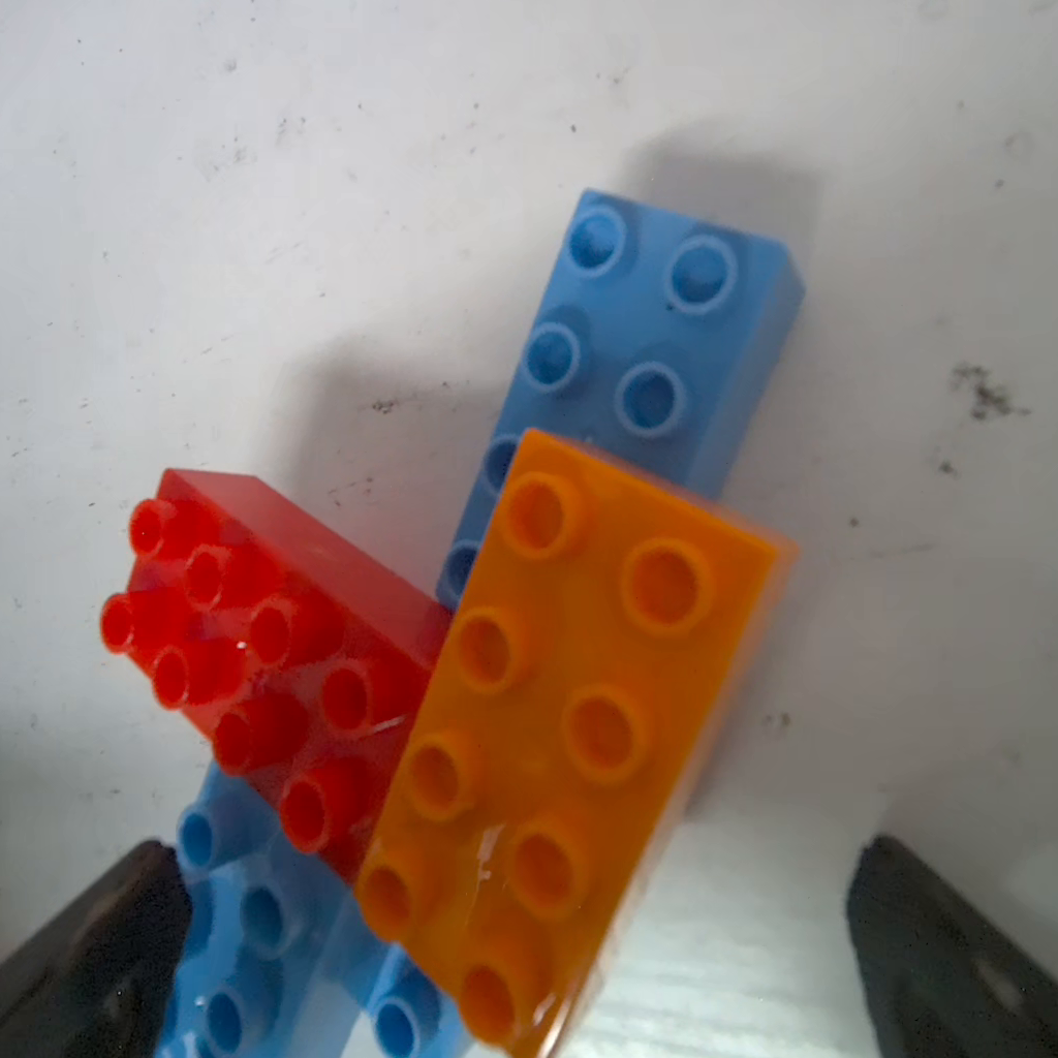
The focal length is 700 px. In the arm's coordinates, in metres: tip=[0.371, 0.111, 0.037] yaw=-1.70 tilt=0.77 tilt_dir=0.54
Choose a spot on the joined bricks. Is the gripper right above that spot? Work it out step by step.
Joined bricks: at (561, 728)
Going straight down, the gripper lands at: (520, 877)
Offset right in the picture ≈ 0.013 m
Offset up in the picture ≈ 0.022 m
Picture right, in the arm's axes = (cos(yaw), sin(yaw)) = (cos(-1.70), sin(-1.70)) = (-0.129, -0.992)
Picture up, in the arm's axes = (-sin(yaw), cos(yaw)) = (0.992, -0.129)
Move = offset right · picture right + offset up · picture up = 0.013 · (-0.129, -0.992) + 0.022 · (0.992, -0.129) = (0.020, -0.016) m
Goal = tip + move = (0.371, 0.111) + (0.020, -0.016) = (0.391, 0.095) m
Length of the move = √(0.020² + (-0.016)²) = 0.026 m
Lined up (within 0.02 m)? 0.026 ≥ 0.02, so no
